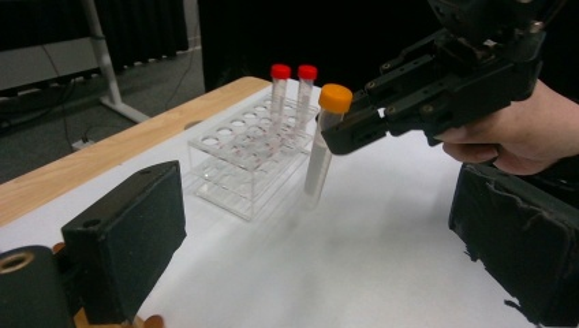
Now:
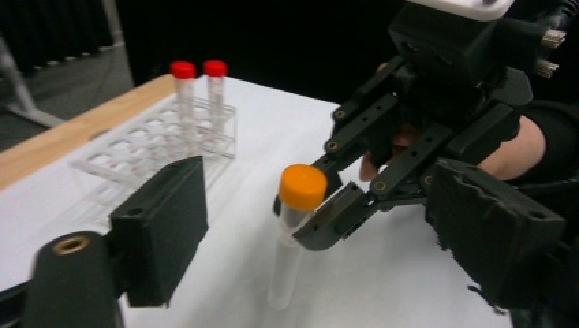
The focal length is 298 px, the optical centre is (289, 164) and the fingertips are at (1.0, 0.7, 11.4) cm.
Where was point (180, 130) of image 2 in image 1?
[271, 124]
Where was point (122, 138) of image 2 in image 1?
[225, 126]
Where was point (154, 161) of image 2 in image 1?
[252, 147]
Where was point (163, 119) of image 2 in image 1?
[256, 113]
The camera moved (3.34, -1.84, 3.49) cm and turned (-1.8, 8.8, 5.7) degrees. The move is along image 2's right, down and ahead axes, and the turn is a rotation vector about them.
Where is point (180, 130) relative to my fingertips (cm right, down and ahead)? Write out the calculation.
In image 1: (271, 124)
Lens distortion: small
With the camera's turn undone = (271, 124) rotated by (1.8, -8.8, -5.7) degrees = (220, 118)
Parallax in x = 220 - 180 = 40 px
Pixels from centre = 220 - 289 = -69 px
Depth = (focal length · move right - pixels from centre · move ahead) / parallax = (298 · 3.34 - (-69) · 3.49) / 40 = (995.32 - (-240.81)) / 40 = 1236.13 / 40 = 30.9 cm
Right of the camera = (x - centre x) · depth / focal length = (180 - 289) · 30.9 / 298 = -11.3 cm
Down from the camera = (y - centre y) · depth / focal length = (130 - 164) · 30.9 / 298 = -3.5 cm
From the fingertips = (right, down, depth) - fingertips = (-11.3, -3.5, 30.9) - (1.0, 0.7, 11.4) = (-12.3, -4.2, 19.5) cm
Between the fingers? no
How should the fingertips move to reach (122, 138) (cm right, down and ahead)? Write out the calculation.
In image 1: (225, 126)
Lens distortion: small
With the camera's turn undone = (225, 126) rotated by (1.8, -8.8, -5.7) degrees = (171, 124)
Parallax in x = 171 - 122 = 49 px
Pixels from centre = 171 - 289 = -118 px
Depth = (focal length · move right - pixels from centre · move ahead) / parallax = (298 · 3.34 - (-118) · 3.49) / 49 = (995.32 - (-411.82)) / 49 = 1407.14 / 49 = 28.7 cm
Right of the camera ≈ -16.2 cm
Down from the camera ≈ -2.5 cm
From the fingertips = (right, down, depth) - fingertips = (-16.2, -2.5, 28.7) - (1.0, 0.7, 11.4) = (-17.2, -3.2, 17.3) cm
Between the fingers? no
